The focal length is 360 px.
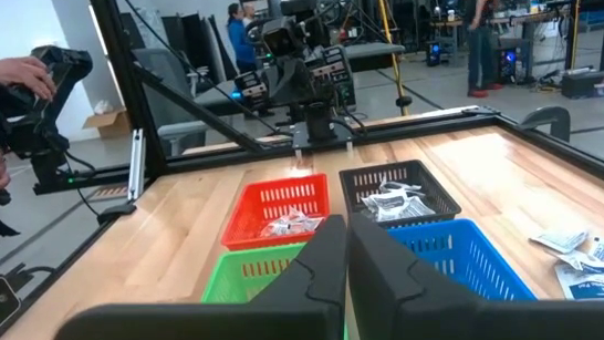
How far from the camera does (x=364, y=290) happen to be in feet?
0.268

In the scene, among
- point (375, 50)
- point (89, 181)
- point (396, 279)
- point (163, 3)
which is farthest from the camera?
point (163, 3)

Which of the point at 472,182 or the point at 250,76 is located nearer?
the point at 472,182

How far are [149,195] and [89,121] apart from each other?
16.090 feet

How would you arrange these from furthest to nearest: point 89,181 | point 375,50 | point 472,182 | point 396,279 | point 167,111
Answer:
point 167,111 > point 375,50 > point 89,181 > point 472,182 > point 396,279

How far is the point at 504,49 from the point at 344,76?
14.582 ft

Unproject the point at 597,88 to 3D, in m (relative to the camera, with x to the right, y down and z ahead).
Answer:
(2.867, -0.793, 3.335)

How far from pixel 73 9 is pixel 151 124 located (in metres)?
5.023

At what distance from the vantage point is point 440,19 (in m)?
4.374

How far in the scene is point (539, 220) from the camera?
0.402 m

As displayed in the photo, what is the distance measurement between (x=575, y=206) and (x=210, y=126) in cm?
62.4

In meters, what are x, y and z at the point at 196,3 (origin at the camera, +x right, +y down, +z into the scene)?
(-1.405, -2.215, 4.791)

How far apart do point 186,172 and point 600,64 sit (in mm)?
4356

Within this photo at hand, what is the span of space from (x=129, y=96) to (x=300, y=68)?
378 mm

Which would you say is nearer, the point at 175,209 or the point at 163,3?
the point at 175,209

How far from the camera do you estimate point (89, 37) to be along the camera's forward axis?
4841 mm

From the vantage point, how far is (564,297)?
29.5 cm

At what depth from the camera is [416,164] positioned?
1.582 feet

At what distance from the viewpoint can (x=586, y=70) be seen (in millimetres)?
3391

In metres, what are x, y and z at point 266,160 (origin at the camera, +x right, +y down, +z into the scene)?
(-0.076, -0.021, 0.767)

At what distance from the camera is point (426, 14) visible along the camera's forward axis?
14.602 feet

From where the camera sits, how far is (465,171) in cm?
55.8

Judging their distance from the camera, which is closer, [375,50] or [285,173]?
[285,173]
